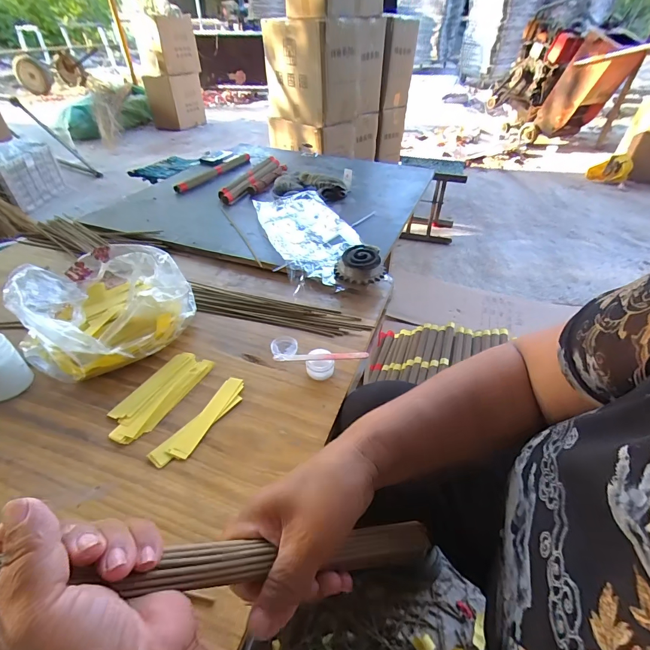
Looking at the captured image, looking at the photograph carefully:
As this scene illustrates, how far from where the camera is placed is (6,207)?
1682mm

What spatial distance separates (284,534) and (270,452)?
0.180m

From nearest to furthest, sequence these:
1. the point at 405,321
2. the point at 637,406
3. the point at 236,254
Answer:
the point at 637,406
the point at 236,254
the point at 405,321

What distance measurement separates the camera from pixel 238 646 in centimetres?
26.6

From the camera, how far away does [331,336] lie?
52.9cm

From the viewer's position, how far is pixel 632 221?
1776 mm

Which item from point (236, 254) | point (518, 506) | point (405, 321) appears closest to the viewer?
point (518, 506)

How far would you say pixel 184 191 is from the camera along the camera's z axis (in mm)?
920

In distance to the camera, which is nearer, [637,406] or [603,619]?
[603,619]

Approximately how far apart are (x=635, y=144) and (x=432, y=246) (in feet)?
5.030

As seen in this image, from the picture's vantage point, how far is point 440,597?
63.7cm

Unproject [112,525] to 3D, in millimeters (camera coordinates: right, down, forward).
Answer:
(-113, 106, 189)

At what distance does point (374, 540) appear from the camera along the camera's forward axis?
0.244 meters

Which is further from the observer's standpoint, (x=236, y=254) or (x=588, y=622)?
(x=236, y=254)

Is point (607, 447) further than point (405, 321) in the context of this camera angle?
No

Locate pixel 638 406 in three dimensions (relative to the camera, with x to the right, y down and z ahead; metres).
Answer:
(0.156, 0.040, 0.177)

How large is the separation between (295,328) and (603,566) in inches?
16.80

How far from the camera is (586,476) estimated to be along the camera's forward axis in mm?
185

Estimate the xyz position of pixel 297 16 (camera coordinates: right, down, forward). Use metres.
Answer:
(-0.125, -1.390, 1.601)

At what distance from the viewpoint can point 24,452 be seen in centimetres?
38.4

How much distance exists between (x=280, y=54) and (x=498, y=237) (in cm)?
133.2

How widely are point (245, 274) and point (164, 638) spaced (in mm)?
555

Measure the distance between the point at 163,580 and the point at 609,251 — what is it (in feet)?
6.351
